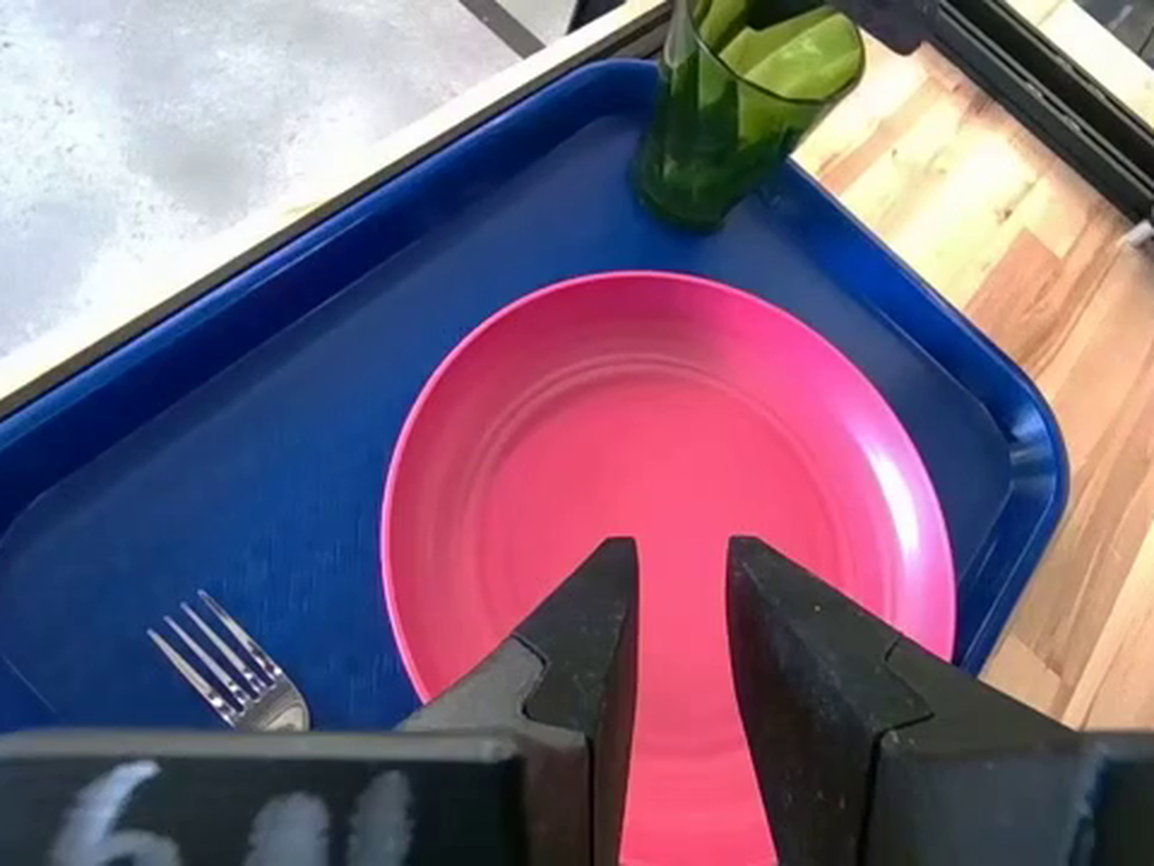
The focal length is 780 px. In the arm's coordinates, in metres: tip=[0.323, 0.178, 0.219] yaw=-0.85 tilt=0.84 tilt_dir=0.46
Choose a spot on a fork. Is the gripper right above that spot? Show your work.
Fork: pixel (263, 706)
Spot straight below the gripper: (492, 735)
Gap right in the image ≈ -0.085 m
Gap up in the image ≈ 0.007 m
Image right, in the arm's axes = (cos(yaw), sin(yaw)) = (cos(-0.85), sin(-0.85)) = (0.660, -0.751)
Image up, in the arm's axes = (-sin(yaw), cos(yaw)) = (0.751, 0.660)
Move = gap right × image right + gap up × image up = -0.085 × (0.660, -0.751) + 0.007 × (0.751, 0.660) = (-0.051, 0.068) m
New position = tip + move = (0.323, 0.178) + (-0.051, 0.068) = (0.272, 0.246) m
Distance to move = √((-0.051)² + 0.068²) = 0.085 m
Lined up (within 0.02 m)? 0.085 ≥ 0.02, so no
